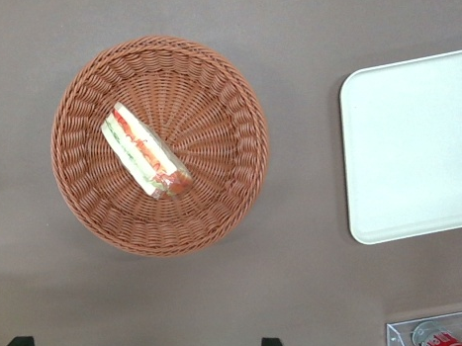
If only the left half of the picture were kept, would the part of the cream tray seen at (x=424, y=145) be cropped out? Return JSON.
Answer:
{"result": "yes"}
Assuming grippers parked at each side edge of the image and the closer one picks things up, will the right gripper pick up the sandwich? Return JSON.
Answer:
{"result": "no"}
